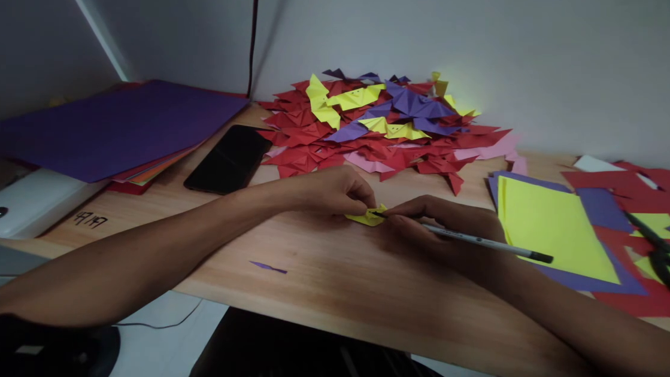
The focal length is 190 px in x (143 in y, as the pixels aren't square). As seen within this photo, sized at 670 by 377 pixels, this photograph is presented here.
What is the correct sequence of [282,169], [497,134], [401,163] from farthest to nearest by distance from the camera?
1. [497,134]
2. [401,163]
3. [282,169]

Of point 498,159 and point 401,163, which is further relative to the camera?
point 498,159

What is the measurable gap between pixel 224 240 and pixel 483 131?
0.418 metres

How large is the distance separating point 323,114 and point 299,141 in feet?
0.199

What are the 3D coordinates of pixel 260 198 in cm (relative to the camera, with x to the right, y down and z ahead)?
(-6.2, 1.1, 15.1)

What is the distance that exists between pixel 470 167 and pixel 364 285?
0.280m

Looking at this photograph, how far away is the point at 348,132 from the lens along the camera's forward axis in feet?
0.901

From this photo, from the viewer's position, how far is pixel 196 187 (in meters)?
0.225

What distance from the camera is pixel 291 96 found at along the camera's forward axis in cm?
32.1

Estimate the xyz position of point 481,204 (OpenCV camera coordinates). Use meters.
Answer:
(0.198, 0.029, 0.285)

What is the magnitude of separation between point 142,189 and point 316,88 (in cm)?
29.8

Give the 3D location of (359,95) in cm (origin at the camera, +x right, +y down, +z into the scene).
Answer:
(3.1, -16.9, 27.6)

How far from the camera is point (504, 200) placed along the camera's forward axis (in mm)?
283

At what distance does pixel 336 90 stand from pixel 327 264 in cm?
31.3

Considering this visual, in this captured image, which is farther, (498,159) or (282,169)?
(498,159)

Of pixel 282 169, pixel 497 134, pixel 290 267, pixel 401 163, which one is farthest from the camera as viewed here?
pixel 497 134

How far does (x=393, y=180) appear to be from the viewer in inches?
11.53

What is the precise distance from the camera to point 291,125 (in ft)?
0.992

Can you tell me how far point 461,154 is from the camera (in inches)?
13.07

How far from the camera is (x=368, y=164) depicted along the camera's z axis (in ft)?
0.964

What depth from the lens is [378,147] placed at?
29.5cm

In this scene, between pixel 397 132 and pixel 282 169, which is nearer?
pixel 282 169

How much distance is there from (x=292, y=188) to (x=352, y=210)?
0.070 meters
